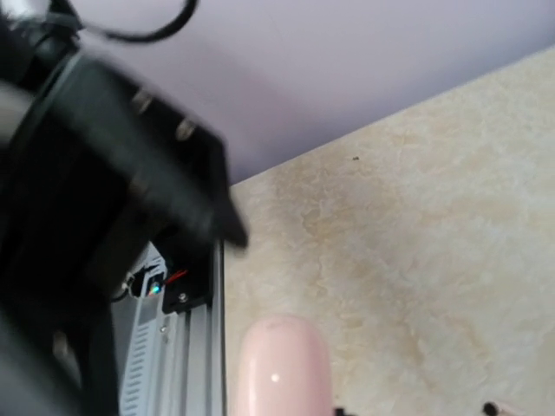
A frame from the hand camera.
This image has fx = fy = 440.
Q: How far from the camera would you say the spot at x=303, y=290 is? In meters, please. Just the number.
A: 0.488
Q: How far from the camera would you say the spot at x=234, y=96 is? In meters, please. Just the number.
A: 0.734
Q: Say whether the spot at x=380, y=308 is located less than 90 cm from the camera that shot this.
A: Yes.
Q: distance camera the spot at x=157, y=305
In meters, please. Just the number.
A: 0.574
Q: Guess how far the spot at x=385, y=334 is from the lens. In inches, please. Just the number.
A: 15.6
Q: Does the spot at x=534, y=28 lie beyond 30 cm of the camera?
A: Yes.
